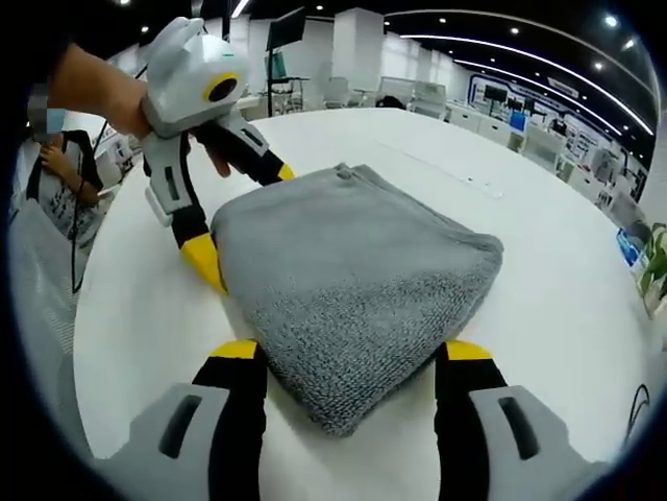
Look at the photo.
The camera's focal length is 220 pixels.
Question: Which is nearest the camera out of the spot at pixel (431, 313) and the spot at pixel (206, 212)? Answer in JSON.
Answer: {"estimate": "spot at pixel (431, 313)"}

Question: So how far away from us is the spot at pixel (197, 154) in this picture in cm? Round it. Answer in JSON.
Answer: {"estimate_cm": 40}

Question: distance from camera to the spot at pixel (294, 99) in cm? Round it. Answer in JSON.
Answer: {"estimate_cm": 195}

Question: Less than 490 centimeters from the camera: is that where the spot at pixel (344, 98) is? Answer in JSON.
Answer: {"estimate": true}

